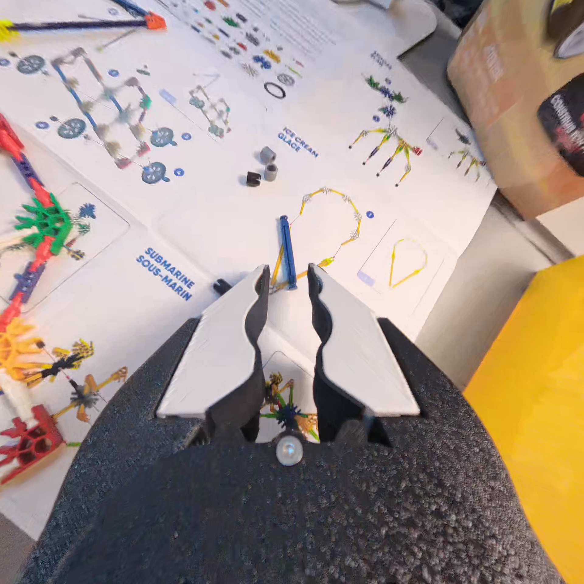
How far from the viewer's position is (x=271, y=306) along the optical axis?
0.534ft

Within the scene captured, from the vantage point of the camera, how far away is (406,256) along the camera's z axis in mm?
194

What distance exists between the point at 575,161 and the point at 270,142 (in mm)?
234

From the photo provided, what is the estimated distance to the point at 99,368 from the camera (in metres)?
0.135

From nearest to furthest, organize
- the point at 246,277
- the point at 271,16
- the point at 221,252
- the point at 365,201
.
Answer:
the point at 246,277, the point at 221,252, the point at 365,201, the point at 271,16

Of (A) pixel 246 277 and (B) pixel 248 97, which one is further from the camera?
(B) pixel 248 97

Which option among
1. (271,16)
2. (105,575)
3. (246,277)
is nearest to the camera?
(105,575)

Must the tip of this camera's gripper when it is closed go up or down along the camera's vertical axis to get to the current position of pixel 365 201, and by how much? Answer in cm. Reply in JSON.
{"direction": "up", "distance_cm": 5.9}

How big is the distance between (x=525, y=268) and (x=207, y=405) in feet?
0.927

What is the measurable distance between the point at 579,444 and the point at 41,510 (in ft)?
0.784

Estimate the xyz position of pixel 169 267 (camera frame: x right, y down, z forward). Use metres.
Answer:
(-0.078, -0.015, 0.156)

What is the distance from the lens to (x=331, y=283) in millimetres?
116

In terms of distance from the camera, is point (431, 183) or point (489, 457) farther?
point (431, 183)

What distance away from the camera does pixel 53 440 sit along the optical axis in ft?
0.394

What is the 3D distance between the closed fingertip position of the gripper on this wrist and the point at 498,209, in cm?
21.9

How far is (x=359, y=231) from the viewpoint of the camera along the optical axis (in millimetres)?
191

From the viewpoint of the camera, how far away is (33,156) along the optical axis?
6.04 inches

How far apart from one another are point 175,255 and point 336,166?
0.144 meters

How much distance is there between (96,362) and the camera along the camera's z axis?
5.33 inches

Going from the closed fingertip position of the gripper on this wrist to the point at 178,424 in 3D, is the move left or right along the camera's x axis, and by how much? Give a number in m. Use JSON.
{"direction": "left", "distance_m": 0.028}

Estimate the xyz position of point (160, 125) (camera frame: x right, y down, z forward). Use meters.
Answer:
(-0.095, -0.121, 0.178)

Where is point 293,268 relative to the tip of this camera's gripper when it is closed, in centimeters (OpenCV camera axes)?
(0.1, -0.2, 1.5)

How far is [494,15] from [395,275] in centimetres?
26.0

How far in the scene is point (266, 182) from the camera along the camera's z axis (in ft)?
0.606

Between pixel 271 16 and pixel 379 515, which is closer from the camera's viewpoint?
pixel 379 515

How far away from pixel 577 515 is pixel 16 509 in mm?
230

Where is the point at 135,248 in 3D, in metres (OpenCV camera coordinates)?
(-0.098, -0.027, 0.154)
